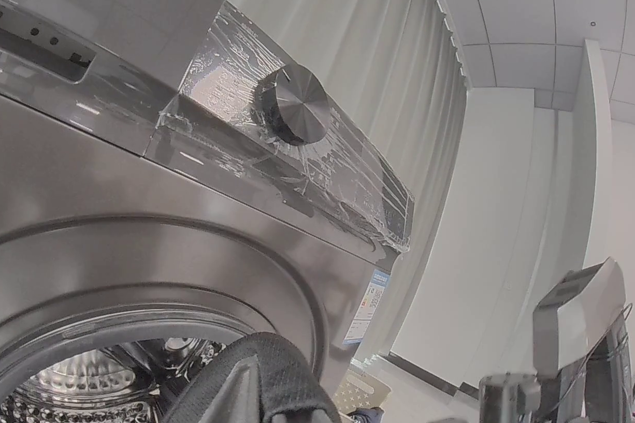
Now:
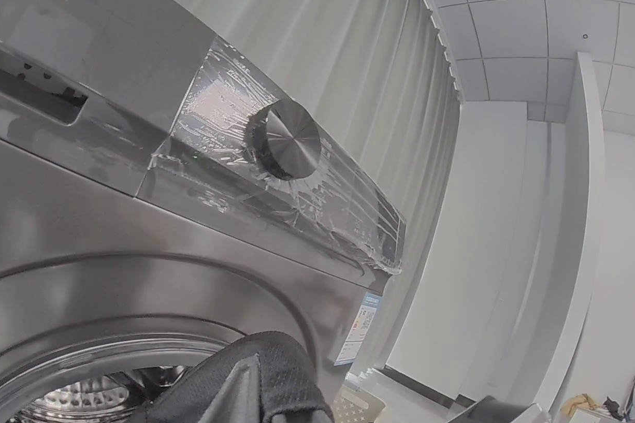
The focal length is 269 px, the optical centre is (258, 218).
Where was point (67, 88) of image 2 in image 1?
[73, 53]
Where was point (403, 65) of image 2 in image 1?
[409, 49]
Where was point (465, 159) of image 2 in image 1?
[472, 146]
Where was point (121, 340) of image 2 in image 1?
[128, 309]
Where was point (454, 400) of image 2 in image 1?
[458, 388]
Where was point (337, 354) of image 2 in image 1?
[345, 333]
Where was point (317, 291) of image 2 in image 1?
[326, 266]
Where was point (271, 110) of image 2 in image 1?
[279, 74]
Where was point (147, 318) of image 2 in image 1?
[154, 287]
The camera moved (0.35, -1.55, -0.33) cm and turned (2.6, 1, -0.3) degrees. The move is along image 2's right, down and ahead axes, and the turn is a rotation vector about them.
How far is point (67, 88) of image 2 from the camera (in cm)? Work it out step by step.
Match in image 1: (73, 53)
Lens distortion: too large to triangulate
Depth by eye ≈ 10.7 cm
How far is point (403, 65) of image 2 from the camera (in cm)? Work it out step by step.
Match in image 1: (409, 49)
Lens distortion: too large to triangulate
Depth by eye ≈ 134.5 cm
